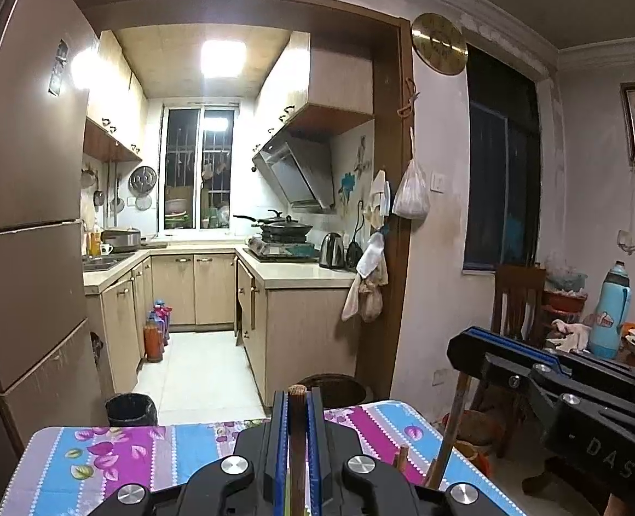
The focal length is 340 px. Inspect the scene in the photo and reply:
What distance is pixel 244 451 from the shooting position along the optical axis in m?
0.08

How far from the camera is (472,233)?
165.9cm

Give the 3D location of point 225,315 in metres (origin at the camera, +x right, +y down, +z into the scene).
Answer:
(-0.839, 0.513, 2.962)

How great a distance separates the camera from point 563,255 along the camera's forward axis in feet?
6.16

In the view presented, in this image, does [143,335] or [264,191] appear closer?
[143,335]

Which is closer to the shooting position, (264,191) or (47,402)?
(47,402)

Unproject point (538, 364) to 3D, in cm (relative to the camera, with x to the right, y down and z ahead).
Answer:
(9.0, 3.9, 11.0)

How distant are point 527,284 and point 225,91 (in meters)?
2.99

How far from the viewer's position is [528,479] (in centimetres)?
109.6

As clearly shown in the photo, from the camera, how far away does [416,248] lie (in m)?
1.46

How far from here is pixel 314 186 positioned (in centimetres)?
218.1

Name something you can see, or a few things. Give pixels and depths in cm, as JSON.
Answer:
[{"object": "floral tabletop", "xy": [87, 462], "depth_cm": 36.7}]

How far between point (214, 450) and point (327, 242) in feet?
5.17

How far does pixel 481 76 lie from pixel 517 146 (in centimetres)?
48.7

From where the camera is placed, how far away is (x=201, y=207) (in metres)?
3.31

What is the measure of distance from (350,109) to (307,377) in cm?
139.0

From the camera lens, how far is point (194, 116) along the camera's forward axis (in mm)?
3126

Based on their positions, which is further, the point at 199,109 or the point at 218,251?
the point at 199,109
